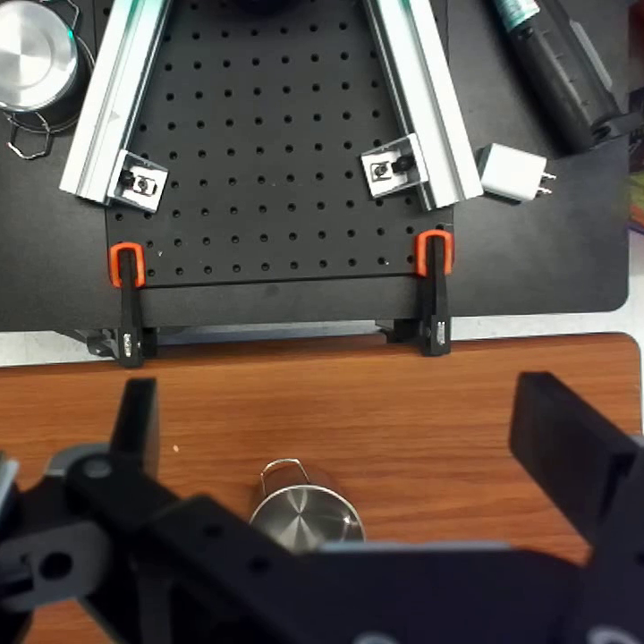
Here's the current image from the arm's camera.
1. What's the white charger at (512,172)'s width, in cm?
6 centimetres
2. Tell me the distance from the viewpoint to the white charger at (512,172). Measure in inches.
22 inches
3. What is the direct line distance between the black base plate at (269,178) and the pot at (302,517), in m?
0.30 metres
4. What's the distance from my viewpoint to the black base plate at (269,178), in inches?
23 inches
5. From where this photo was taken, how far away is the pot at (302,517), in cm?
57 centimetres
